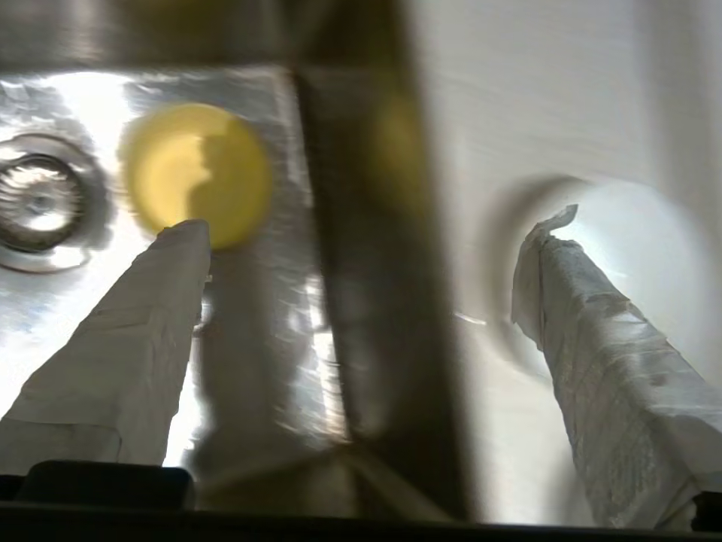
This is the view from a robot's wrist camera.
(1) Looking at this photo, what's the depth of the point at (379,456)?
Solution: ~16 inches
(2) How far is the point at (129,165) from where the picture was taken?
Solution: ~16 inches
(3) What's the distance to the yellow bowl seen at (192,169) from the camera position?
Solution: ~17 inches
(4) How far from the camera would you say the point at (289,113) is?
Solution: ~18 inches
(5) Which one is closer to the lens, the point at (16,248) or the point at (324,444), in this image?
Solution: the point at (16,248)
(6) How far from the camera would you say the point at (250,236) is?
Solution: ~18 inches
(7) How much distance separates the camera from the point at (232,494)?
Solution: ~16 inches
